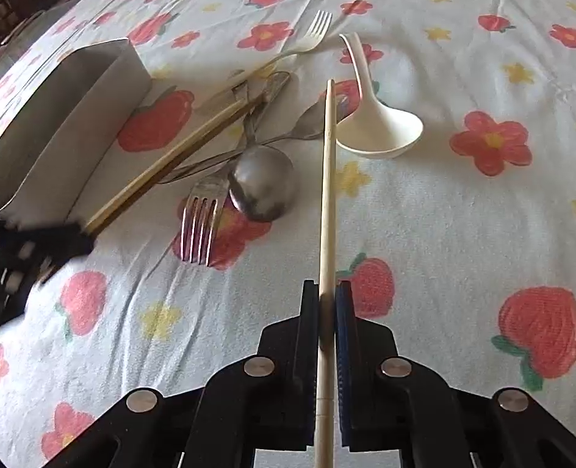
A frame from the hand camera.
distance the metal fork located at x=201, y=216 and the white ladle spoon located at x=376, y=135
1) 12cm 2) 19cm
1) 12cm
Report the depth value at the white fork located at x=309, y=33.
1) 32cm 2) 22cm
1) 32cm
For my depth test, please say which of the point at x=61, y=320 and the white cloth located at x=511, y=229 is the farther object.
1) the point at x=61, y=320 2) the white cloth located at x=511, y=229
1) the point at x=61, y=320
What depth would a depth sensor at the camera report for the metal fork located at x=201, y=216?
1) 11cm 2) 22cm
2) 22cm
Is the metal spoon located at x=265, y=183 or is the point at x=169, y=35 the farther one from the camera?
1) the point at x=169, y=35 2) the metal spoon located at x=265, y=183
1) the point at x=169, y=35
How far away does the point at x=551, y=288 sit from the point where this was shot?
1) 16cm 2) 8cm 3) 30cm 4) 56cm
1) 16cm
How far is the white ladle spoon located at x=376, y=135 from where the picture was taken?
1) 95cm 2) 59cm 3) 37cm 4) 23cm
4) 23cm
